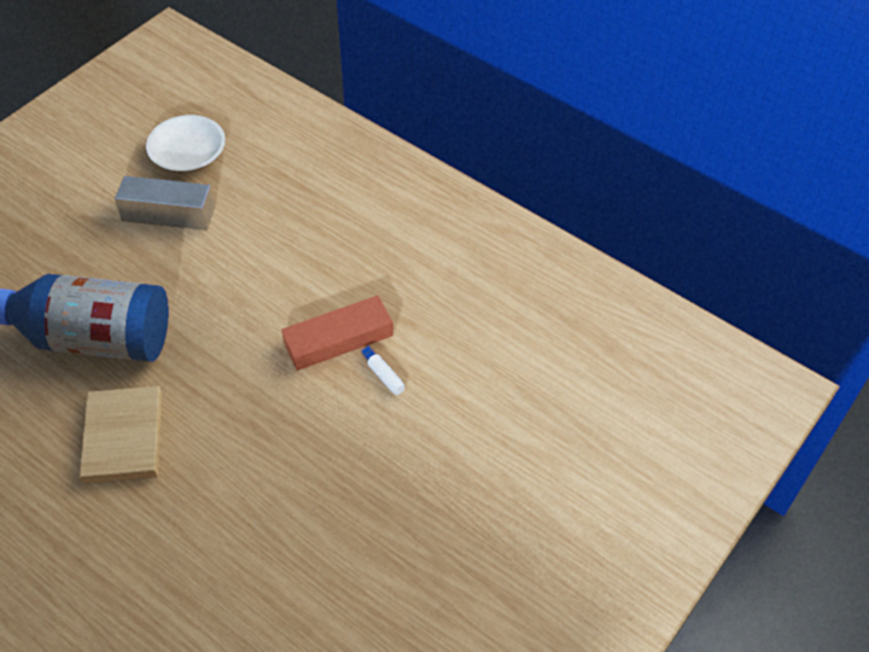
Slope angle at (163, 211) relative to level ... 90 deg
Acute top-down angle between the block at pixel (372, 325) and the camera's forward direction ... 64 deg
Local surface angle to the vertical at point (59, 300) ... 75 deg
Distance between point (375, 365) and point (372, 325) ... 3.6 cm
